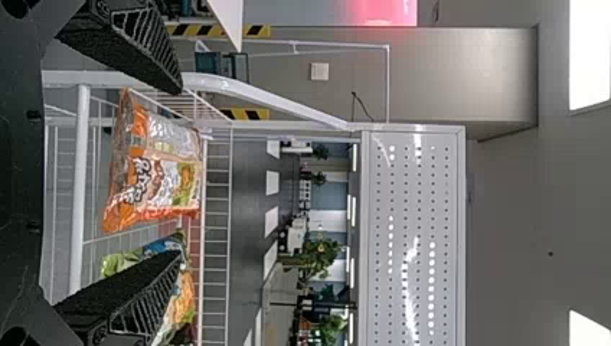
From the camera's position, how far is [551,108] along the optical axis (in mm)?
2007

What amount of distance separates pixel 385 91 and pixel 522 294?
5.774 ft

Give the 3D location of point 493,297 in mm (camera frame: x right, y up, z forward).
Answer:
(1578, -1059, 2596)

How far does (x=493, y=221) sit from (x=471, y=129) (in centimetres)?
84.9

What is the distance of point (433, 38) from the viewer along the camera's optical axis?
2.167 meters

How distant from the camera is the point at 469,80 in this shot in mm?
2146

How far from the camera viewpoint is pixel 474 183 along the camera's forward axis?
2.963m

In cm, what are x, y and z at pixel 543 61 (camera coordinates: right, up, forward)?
(160.6, 74.5, 208.1)

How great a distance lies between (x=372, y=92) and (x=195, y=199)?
1893 mm

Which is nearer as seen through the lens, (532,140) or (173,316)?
(173,316)

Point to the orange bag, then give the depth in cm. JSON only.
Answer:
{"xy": [154, 166], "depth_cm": 40.9}

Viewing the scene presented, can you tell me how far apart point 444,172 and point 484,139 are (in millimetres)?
2565

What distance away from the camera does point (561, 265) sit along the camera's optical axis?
1.873m

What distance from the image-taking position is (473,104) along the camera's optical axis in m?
2.143

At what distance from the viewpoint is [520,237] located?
7.439ft

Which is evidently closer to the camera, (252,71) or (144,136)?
(144,136)

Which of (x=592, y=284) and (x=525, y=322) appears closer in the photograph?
(x=592, y=284)

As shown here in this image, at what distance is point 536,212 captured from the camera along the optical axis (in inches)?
82.91
